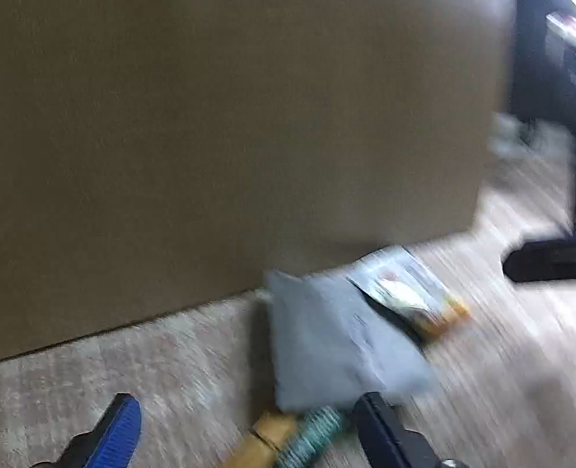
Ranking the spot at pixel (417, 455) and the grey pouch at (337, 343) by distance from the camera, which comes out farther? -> grey pouch at (337, 343)
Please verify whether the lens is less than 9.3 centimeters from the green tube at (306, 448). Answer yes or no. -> No.
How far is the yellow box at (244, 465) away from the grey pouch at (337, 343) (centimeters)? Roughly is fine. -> 6
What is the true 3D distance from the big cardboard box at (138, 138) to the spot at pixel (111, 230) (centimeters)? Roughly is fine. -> 4
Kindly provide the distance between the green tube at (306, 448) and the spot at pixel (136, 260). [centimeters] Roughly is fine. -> 10
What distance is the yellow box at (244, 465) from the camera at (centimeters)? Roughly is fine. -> 11
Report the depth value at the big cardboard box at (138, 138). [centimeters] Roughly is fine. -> 12
